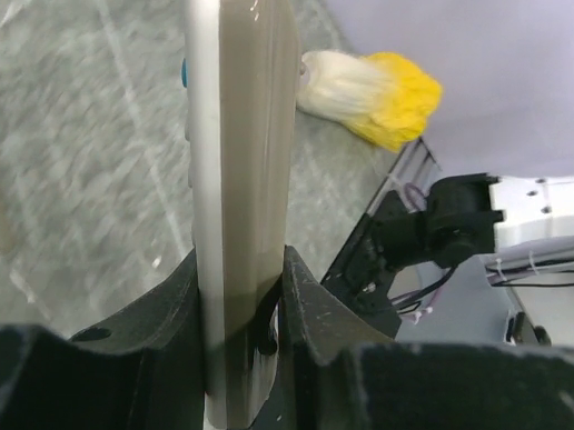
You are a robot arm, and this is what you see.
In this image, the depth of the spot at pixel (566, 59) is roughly 614 mm.
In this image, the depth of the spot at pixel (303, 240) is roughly 468 mm.
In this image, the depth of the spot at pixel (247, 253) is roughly 96 mm.
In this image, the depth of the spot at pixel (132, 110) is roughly 358 mm.
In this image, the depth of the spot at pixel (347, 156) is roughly 585 mm.
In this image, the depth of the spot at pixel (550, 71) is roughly 631 mm.
